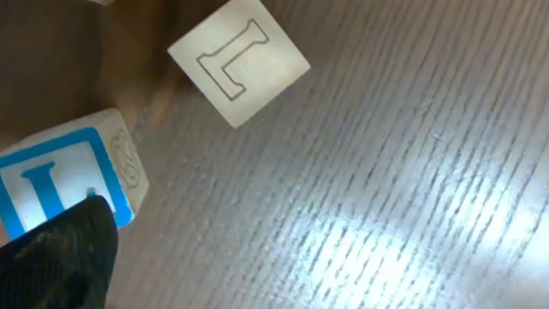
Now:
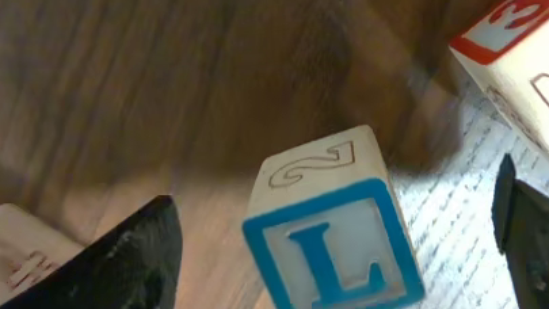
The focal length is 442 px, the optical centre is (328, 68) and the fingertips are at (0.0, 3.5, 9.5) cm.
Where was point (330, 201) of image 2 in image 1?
[54, 144]
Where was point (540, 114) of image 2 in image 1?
[203, 80]
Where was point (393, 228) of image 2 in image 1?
[104, 162]
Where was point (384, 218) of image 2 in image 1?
[96, 156]
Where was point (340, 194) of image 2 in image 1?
[62, 139]
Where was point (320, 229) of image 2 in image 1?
[47, 167]
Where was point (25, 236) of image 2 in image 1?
out of view
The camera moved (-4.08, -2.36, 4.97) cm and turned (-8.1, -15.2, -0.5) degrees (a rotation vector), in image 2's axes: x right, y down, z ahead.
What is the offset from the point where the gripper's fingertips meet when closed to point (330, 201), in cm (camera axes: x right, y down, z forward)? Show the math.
Same point in image 1: (54, 144)
Lens distortion: small
With the camera's turn undone = (54, 144) rotated by (8.1, 15.2, 0.5) degrees = (198, 74)
Shift in x = 198 - 330 = -132 px
Pixels from centre = 198 - 328 = -130 px
Depth = (focal length * move right - pixels from centre * move ahead) / shift = (442 * (-4.08) - (-130) * 4.97) / (-132) = (-1803.36 - (-646.1)) / (-132) = -1157.26 / (-132) = 8.8 cm
Right of the camera = (x - centre x) * depth / focal length = (330 - 328) * 8.8 / 442 = 0.0 cm
Down from the camera = (y - centre y) * depth / focal length = (201 - 68) * 8.8 / 442 = 2.6 cm
From the fingertips = (right, down, depth) - fingertips = (0.0, 2.6, 8.8) - (0.0, 3.5, 9.5) = (0.0, -0.9, -0.7) cm
Between the fingers? maybe
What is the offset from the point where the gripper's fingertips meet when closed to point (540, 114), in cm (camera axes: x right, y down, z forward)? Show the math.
Same point in image 1: (203, 80)
Lens distortion: small
With the camera's turn undone = (203, 80) rotated by (8.1, 15.2, 0.5) degrees = (323, 17)
Shift in x = 323 - 540 = -217 px
Pixels from centre = 323 - 328 = -5 px
Depth = (focal length * move right - pixels from centre * move ahead) / shift = (442 * (-4.08) - (-5) * 4.97) / (-217) = (-1803.36 - (-24.85)) / (-217) = -1778.51 / (-217) = 8.2 cm
Right of the camera = (x - centre x) * depth / focal length = (540 - 328) * 8.2 / 442 = 3.9 cm
Down from the camera = (y - centre y) * depth / focal length = (114 - 68) * 8.2 / 442 = 0.9 cm
From the fingertips = (right, down, depth) - fingertips = (3.9, 0.9, 8.2) - (0.0, 3.5, 9.5) = (3.9, -2.6, -1.3) cm
Between the fingers? no
